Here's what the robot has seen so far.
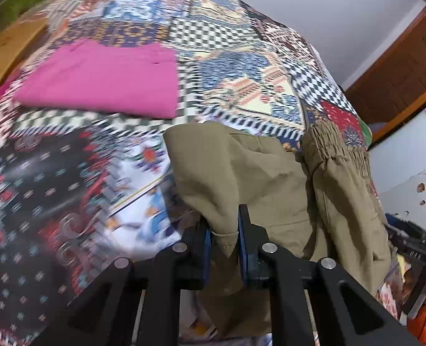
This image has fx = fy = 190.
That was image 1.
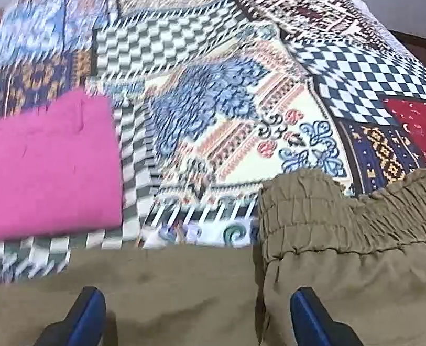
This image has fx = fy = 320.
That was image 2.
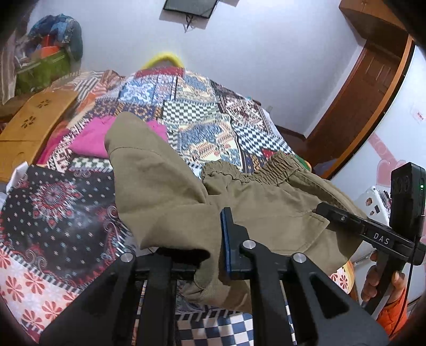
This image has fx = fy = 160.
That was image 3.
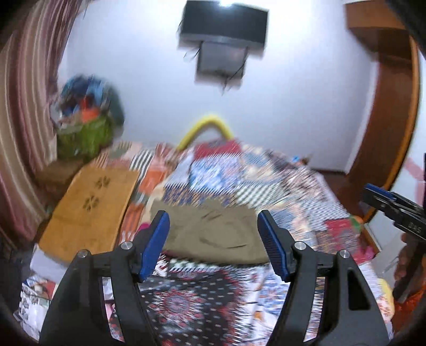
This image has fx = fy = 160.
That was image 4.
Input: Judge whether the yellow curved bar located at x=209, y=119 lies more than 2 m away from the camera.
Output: Nope.
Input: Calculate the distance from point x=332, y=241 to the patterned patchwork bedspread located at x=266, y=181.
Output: Close to 0.378 m.
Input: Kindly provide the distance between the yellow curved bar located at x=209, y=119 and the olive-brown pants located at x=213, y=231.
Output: My estimate is 1.230 m.
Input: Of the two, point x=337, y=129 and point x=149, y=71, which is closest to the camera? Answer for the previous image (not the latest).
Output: Point x=149, y=71, I think.
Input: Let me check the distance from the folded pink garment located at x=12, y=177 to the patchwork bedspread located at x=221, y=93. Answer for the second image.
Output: Around 0.189 m, point to point.
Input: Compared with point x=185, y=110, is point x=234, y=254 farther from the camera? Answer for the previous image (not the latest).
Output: Nope.
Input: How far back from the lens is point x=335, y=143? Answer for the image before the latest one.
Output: 1.682 m or so.
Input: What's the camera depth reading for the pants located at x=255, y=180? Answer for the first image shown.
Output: 0.139 m, roughly.
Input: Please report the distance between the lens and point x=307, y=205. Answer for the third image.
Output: I'd estimate 0.189 m.
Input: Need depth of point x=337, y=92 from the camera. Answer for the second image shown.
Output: 0.291 m.
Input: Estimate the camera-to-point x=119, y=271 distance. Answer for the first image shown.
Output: 0.062 m.
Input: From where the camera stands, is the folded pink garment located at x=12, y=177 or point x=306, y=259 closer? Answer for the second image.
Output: That would be point x=306, y=259.
